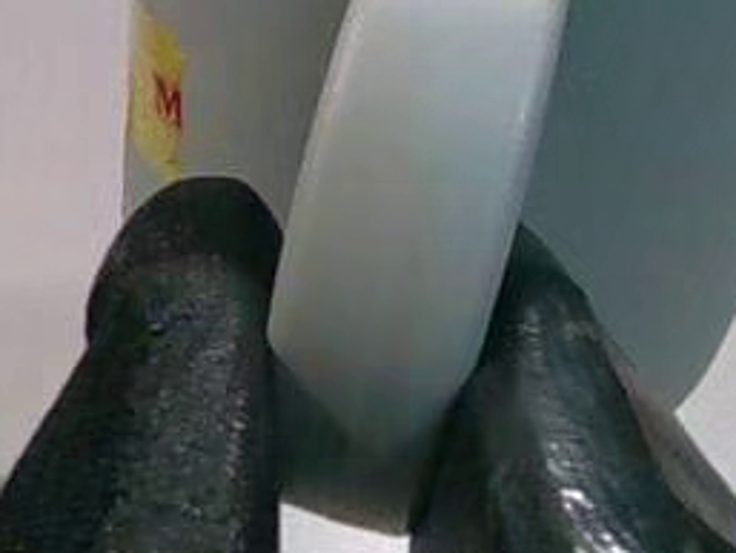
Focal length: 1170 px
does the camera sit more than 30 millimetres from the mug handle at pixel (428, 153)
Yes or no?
yes
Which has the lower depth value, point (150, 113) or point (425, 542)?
point (425, 542)
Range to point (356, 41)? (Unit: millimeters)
70 millimetres
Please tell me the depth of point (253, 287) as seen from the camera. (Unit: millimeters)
74 millimetres
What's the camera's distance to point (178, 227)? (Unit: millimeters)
78 millimetres
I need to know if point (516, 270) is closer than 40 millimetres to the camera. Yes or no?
no
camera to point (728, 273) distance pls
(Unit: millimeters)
134 millimetres
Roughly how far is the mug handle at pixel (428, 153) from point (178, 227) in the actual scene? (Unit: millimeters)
19 millimetres
